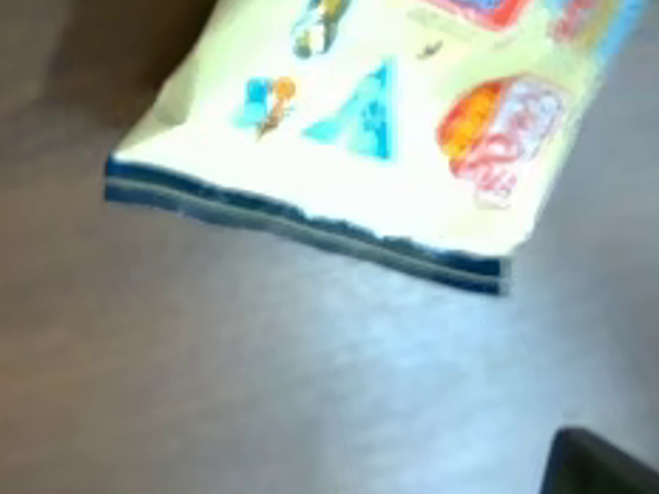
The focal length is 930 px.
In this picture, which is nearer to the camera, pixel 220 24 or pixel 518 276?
pixel 220 24

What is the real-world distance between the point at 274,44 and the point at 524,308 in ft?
0.535

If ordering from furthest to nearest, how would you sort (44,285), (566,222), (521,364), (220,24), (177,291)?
(521,364), (566,222), (177,291), (44,285), (220,24)

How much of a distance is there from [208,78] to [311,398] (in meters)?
0.139

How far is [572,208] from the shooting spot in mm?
324

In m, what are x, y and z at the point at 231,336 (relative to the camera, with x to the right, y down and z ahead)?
(-0.031, 0.027, 0.285)

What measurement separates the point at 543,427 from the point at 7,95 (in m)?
0.247

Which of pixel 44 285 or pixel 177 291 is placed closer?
pixel 44 285

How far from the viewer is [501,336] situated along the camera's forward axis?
1.115 ft

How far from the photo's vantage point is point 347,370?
314 mm

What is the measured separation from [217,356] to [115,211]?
64 mm

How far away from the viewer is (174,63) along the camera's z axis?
231 mm

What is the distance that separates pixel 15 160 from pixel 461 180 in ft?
0.394

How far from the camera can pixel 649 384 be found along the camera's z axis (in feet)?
1.284

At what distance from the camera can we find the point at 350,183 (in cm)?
24.7

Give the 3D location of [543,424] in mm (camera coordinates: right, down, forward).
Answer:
(78, 66, 375)

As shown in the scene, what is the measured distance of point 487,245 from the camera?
28.3 cm

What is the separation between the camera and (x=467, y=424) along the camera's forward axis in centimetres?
35.4

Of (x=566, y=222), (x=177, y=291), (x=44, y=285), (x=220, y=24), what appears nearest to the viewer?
(x=220, y=24)

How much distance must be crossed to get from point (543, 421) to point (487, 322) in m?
0.062

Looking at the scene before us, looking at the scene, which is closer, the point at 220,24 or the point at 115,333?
the point at 220,24

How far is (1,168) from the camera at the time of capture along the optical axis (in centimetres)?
22.3

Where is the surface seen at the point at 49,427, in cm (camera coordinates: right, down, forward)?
(-8.3, 5.4, 27.0)
